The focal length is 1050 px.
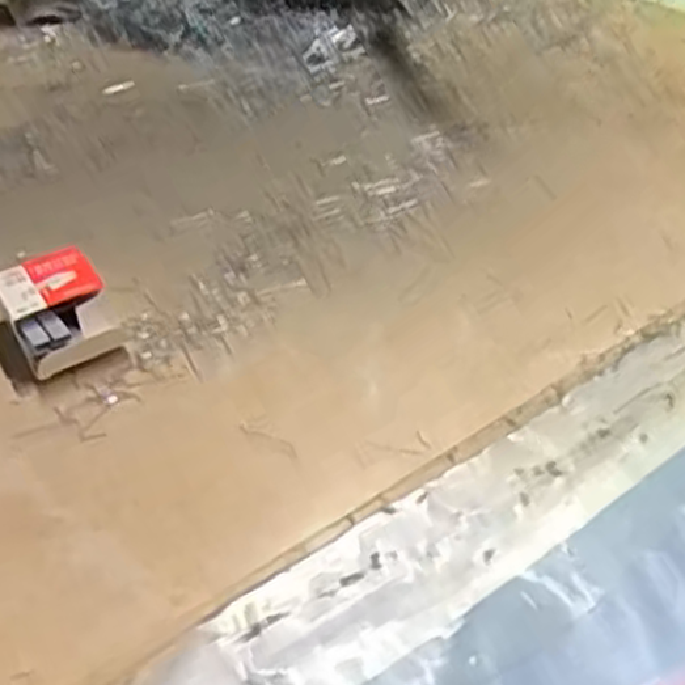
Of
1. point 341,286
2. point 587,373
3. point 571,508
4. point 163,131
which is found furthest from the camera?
point 163,131

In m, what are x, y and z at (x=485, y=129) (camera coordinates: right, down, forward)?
(0.101, -0.151, 0.734)

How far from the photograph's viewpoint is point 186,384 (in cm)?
55.6

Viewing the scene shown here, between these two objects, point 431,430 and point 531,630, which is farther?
point 431,430

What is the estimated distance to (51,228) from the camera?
2.591 ft

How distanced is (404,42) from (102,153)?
0.266 m

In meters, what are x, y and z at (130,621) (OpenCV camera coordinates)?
(-0.087, 0.115, 0.440)

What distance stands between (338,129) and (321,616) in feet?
1.442

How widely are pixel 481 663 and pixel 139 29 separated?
27.01 inches

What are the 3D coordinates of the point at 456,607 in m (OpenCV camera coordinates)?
(0.047, 0.108, 0.428)

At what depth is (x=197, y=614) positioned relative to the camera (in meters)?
0.433

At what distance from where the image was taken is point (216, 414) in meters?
0.534

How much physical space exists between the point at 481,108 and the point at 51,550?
1.466 ft

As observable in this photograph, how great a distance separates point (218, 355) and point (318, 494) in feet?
0.405

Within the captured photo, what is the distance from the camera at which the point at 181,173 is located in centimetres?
75.6

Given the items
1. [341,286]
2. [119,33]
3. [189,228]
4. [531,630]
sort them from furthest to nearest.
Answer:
[119,33], [189,228], [341,286], [531,630]

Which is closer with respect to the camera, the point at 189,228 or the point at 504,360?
the point at 504,360

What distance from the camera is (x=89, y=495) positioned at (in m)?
0.503

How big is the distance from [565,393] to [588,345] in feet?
0.140

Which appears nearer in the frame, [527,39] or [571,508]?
[571,508]

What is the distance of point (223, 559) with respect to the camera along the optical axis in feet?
1.507

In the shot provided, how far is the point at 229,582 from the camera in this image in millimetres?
445

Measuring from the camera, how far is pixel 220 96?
2.568 ft
